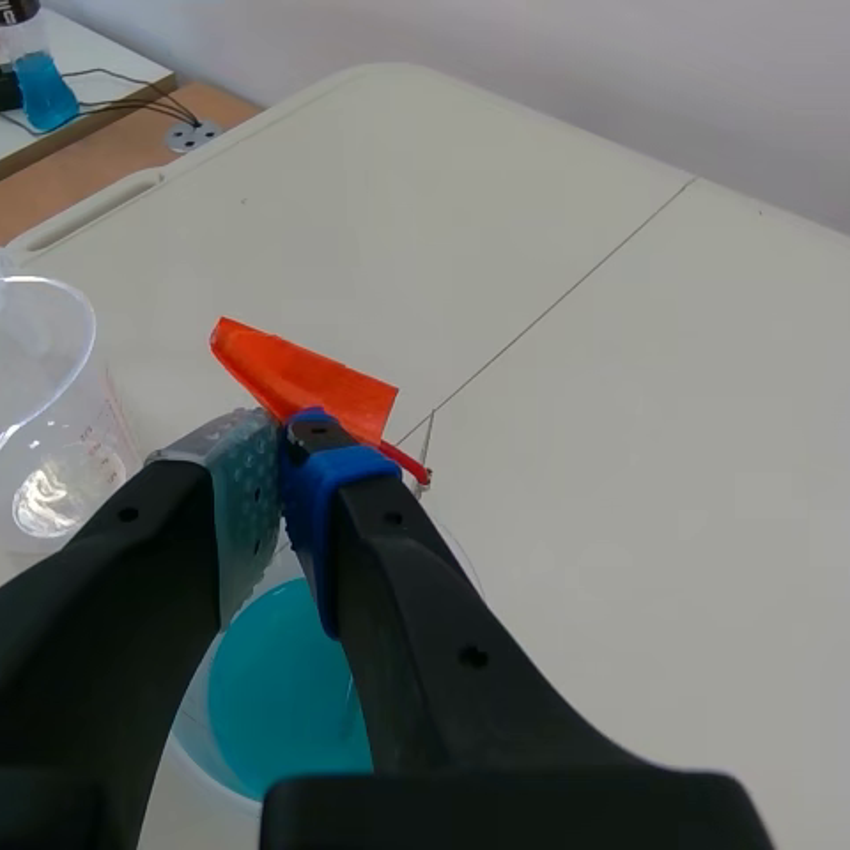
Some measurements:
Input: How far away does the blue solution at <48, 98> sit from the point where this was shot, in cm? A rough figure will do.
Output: 90
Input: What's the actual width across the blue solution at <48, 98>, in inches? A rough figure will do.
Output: 2
